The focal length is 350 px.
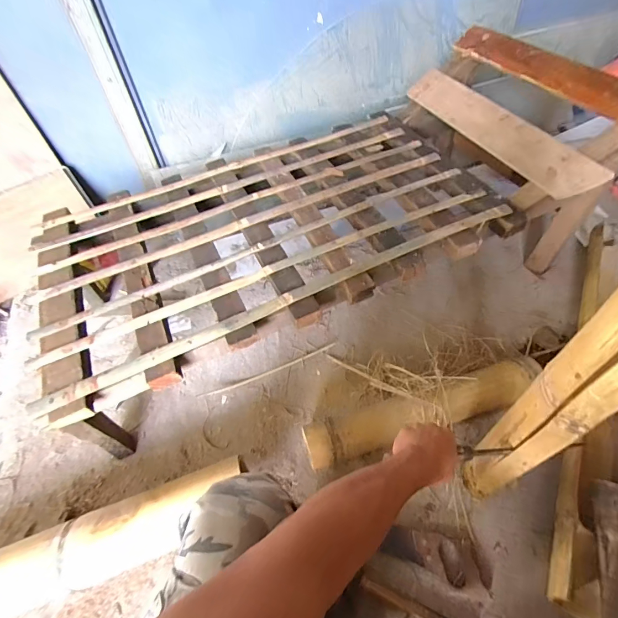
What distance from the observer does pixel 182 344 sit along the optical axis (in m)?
0.678

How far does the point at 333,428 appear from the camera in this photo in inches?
30.96

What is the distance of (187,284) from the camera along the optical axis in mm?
1184

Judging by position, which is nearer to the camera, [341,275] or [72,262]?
[341,275]

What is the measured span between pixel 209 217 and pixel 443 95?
0.759 meters

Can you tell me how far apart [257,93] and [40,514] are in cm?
136.1

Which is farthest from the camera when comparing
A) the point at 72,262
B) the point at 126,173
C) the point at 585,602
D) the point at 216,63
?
the point at 126,173

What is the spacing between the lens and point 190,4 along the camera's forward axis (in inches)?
42.64

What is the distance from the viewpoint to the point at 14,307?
1154mm

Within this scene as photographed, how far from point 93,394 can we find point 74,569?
332mm

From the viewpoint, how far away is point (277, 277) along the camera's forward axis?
2.532 ft

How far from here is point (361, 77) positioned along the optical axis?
129.6cm

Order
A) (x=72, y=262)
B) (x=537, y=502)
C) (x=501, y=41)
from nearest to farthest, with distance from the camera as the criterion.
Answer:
(x=537, y=502)
(x=72, y=262)
(x=501, y=41)

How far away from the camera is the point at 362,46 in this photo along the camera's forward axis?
1.241m

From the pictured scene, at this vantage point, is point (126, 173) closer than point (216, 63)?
No

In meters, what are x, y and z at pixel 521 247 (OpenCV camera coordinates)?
(0.722, -0.209, 1.204)

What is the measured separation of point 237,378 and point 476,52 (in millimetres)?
1158

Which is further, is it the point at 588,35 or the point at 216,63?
the point at 588,35

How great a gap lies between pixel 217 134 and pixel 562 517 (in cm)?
144.9

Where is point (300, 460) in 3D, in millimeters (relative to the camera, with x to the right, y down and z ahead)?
(-20, 357, 836)

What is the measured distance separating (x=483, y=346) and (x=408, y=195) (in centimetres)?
45.4

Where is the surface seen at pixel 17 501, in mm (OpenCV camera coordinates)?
(-662, 437, 804)

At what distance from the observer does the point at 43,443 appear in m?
0.885
